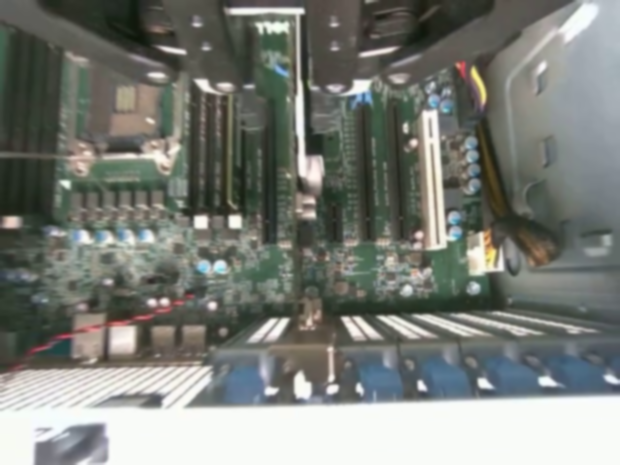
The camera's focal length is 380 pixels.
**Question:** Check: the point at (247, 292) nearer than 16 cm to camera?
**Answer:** Nope.

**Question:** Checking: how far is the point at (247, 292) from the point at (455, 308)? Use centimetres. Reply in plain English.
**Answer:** Somewhere around 12.9 cm.

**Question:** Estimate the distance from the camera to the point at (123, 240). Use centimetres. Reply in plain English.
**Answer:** Maybe 23.7 cm.

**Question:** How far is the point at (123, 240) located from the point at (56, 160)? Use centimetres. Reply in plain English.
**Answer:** About 7.3 cm.

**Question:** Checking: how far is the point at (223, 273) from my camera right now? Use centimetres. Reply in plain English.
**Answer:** 23.4 cm, roughly.

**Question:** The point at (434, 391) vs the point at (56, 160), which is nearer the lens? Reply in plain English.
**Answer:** The closer one is the point at (434, 391).

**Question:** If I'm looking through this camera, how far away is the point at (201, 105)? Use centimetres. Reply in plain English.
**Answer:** 24.9 cm, roughly.

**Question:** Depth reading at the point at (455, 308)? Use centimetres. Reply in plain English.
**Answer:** The point at (455, 308) sits about 23.4 cm away.

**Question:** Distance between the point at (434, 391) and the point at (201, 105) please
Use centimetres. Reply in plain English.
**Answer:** approx 21.7 cm

